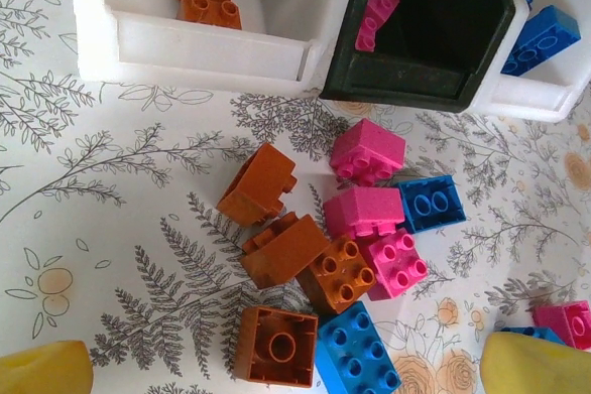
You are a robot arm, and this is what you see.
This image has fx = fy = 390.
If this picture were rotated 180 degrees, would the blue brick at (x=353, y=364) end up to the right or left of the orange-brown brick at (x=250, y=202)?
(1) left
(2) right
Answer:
(1) left
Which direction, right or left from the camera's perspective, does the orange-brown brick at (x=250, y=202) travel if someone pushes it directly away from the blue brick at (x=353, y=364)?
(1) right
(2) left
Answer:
(2) left
